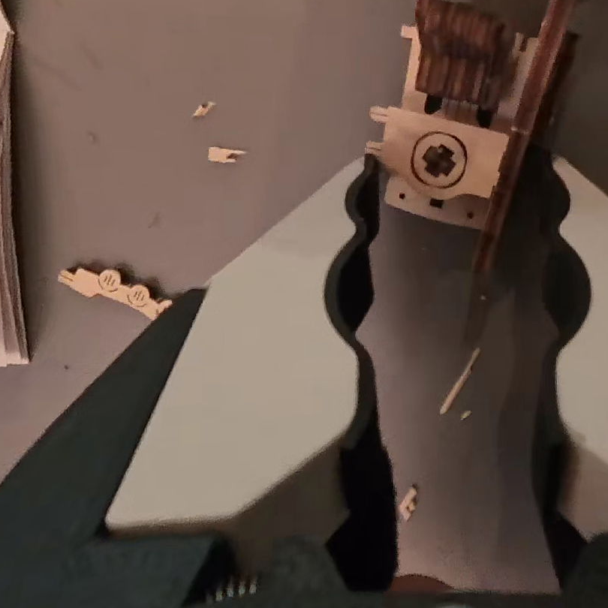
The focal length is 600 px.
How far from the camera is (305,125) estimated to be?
15.7cm

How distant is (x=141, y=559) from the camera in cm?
6.9

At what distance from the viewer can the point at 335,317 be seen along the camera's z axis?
0.091 m

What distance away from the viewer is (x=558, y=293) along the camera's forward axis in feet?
0.316

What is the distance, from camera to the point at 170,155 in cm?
16.9

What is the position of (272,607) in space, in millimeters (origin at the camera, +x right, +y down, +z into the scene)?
(-1, 25, 58)

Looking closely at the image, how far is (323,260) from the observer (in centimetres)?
10.0

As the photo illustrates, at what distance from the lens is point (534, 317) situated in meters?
0.150

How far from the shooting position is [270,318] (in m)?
0.092

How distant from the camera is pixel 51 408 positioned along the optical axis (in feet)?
0.638
